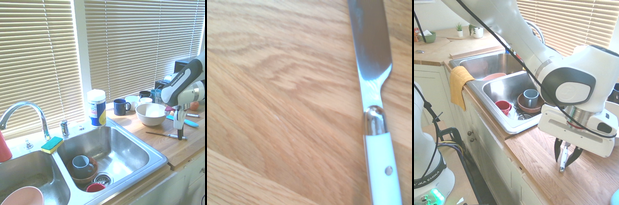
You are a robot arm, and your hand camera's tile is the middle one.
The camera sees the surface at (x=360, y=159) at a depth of 12.6 cm.
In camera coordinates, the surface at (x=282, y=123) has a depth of 12.8 cm.
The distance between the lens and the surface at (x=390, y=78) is 11.8 cm.
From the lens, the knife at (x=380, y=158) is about 11.2 cm away.
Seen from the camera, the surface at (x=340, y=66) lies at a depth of 12.1 cm.
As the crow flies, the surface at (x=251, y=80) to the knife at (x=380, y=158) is 7.0 cm.
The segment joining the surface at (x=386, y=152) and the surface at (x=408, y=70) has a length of 3.8 cm.
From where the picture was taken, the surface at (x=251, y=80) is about 12.7 cm away.
